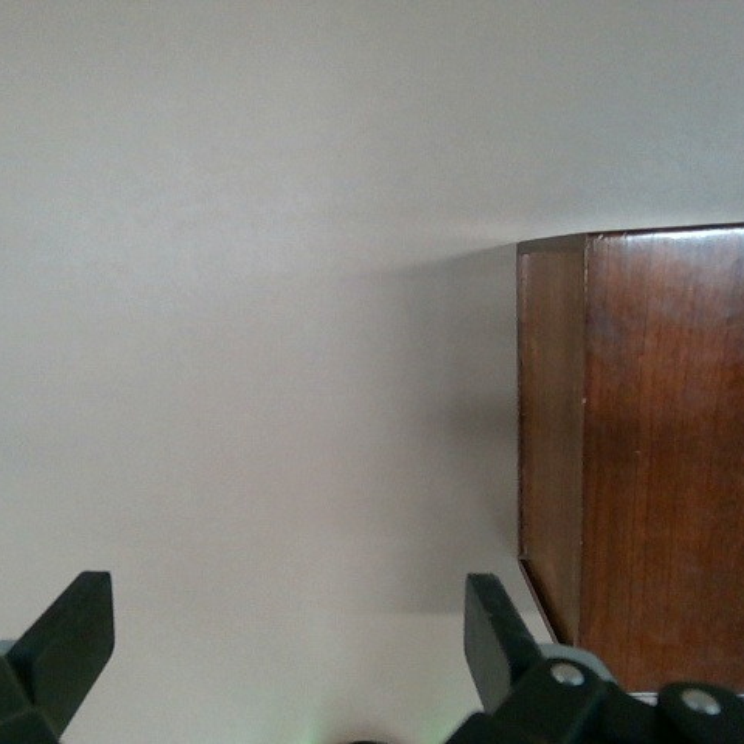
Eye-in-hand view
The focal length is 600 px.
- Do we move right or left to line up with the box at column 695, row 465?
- Right.
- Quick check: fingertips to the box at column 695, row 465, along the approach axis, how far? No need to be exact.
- Around 10in.
